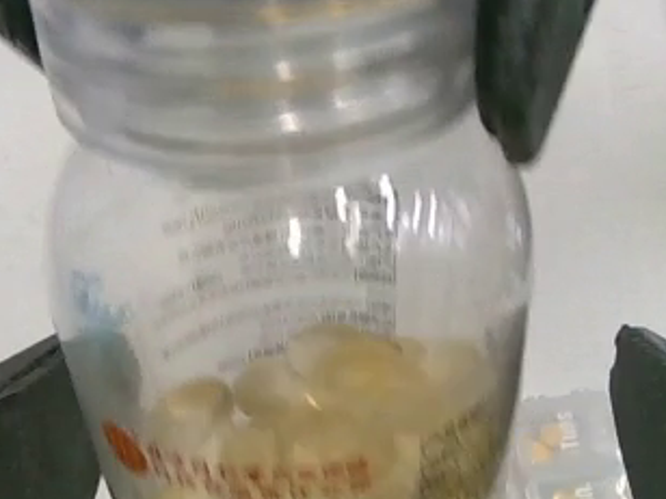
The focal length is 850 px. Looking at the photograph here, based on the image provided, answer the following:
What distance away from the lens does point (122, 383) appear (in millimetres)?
80

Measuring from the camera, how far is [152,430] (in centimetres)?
8.2

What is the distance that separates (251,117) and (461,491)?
5.2cm

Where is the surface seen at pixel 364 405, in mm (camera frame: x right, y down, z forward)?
(3, 14, 79)

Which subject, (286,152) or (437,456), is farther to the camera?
(437,456)

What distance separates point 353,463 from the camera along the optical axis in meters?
0.081

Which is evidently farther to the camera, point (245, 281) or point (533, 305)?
point (533, 305)

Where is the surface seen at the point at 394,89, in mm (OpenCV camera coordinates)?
(5, -12, 65)

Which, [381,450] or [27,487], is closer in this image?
[381,450]

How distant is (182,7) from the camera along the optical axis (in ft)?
0.187

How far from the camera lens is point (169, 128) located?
0.063 m

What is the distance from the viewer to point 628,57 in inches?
17.25

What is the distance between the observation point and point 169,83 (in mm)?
60

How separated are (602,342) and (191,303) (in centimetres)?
31.3

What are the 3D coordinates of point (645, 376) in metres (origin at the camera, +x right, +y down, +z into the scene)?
(0.048, 0.020, 0.129)

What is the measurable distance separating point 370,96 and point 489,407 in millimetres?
41

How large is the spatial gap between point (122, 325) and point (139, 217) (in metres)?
0.012

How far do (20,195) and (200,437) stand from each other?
0.368 metres

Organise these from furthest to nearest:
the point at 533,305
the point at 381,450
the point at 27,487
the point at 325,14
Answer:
1. the point at 533,305
2. the point at 27,487
3. the point at 381,450
4. the point at 325,14

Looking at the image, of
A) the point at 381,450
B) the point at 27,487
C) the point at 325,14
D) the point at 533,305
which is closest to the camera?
the point at 325,14

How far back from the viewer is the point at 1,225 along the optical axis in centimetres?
40.9

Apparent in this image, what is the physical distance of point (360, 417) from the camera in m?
0.079
